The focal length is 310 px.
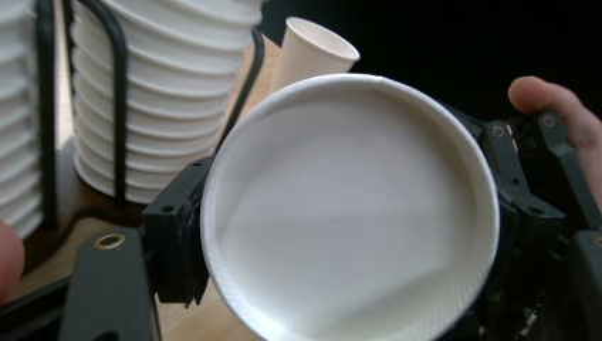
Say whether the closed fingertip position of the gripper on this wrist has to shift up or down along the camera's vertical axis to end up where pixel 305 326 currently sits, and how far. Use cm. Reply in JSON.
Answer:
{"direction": "down", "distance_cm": 3.4}

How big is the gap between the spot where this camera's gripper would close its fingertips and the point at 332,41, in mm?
306

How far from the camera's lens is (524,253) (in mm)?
75

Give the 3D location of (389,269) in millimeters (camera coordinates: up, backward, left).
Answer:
(-27, -83, -24)

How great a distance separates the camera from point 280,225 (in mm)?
84

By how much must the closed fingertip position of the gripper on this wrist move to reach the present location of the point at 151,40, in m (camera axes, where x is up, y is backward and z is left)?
(0.066, -0.025, 0.077)

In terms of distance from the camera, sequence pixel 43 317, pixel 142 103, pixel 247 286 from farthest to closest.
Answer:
1. pixel 142 103
2. pixel 247 286
3. pixel 43 317

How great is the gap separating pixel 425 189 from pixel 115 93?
0.474 feet

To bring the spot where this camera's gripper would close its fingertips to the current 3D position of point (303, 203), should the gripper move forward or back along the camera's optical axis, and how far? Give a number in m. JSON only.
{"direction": "back", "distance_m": 0.031}

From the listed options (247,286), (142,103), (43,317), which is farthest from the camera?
(142,103)

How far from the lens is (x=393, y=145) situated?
0.080 m

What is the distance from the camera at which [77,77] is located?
16.5 cm

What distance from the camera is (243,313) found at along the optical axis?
0.079m

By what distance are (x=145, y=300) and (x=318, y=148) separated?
0.166ft

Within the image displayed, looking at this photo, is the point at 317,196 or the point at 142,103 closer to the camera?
the point at 317,196

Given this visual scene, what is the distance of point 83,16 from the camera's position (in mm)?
141

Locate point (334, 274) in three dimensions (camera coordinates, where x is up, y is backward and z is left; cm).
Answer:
(-2.9, -8.4, -0.9)

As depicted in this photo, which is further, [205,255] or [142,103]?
[142,103]

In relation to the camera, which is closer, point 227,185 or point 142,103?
point 227,185

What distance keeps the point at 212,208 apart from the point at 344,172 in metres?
0.035

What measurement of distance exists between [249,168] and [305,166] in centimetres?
1.5

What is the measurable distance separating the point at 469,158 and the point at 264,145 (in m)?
0.052

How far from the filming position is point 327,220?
0.083 m

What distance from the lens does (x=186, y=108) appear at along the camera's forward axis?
0.551 ft

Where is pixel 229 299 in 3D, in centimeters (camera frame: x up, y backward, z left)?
(-3.3, -7.9, 1.8)

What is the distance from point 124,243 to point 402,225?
0.068 metres

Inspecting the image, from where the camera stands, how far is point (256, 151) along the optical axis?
80 millimetres
